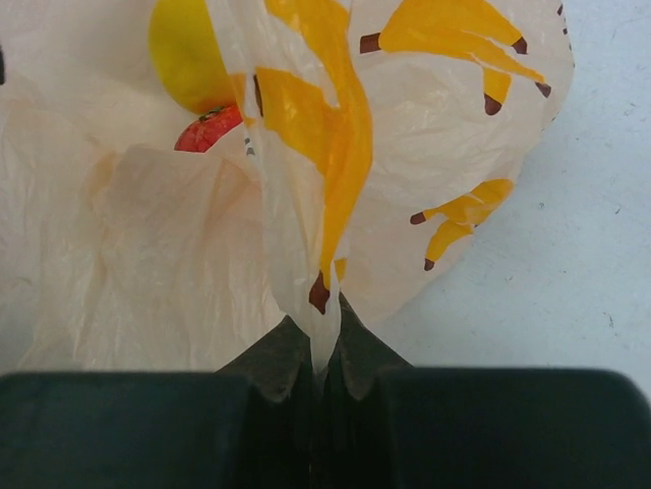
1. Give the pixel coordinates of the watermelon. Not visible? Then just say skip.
skip
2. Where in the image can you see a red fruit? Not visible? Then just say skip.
(208, 129)
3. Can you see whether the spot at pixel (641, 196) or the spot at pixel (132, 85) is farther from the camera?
the spot at pixel (132, 85)
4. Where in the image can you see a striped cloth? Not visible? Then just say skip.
skip
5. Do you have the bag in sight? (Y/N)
Y
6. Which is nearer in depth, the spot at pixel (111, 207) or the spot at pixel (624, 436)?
the spot at pixel (624, 436)
